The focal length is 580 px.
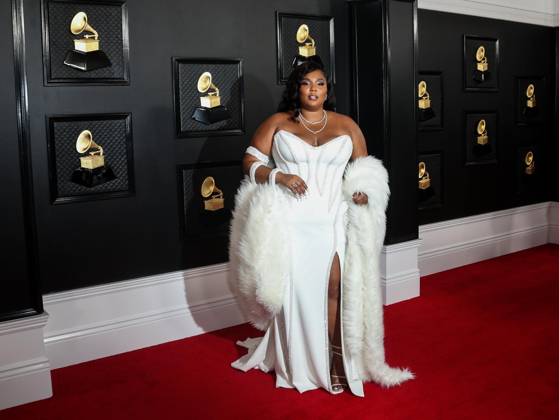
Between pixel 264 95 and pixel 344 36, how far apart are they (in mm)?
999

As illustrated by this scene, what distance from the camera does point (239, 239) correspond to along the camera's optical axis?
3.38m

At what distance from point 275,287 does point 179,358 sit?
3.63ft

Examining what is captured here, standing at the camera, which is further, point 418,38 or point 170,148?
point 418,38

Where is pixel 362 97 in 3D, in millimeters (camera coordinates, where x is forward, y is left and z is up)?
(4987, -713, 970)

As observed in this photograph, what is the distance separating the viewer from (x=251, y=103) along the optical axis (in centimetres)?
443

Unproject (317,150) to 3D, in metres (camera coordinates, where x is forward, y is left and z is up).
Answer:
(3.28, -0.22, 0.34)

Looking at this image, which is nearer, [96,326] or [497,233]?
[96,326]

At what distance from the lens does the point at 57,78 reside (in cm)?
360

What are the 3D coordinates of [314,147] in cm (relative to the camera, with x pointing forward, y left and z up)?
(329, -20, 36)

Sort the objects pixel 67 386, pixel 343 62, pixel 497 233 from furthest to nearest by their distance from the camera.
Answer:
pixel 497 233
pixel 343 62
pixel 67 386

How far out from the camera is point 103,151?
3.84 metres

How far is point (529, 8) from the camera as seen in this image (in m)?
6.41

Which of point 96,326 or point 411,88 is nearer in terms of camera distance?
point 96,326

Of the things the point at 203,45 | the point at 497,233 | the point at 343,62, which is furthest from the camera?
the point at 497,233

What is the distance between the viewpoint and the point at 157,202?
4.11 meters

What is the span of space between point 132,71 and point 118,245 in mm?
1185

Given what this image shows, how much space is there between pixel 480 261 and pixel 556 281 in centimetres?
90

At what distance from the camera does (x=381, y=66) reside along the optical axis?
4.76 metres

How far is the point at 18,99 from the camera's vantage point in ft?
10.3

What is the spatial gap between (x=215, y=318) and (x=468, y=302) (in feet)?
7.07

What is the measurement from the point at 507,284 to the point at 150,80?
12.2 feet

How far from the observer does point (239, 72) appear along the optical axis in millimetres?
4320
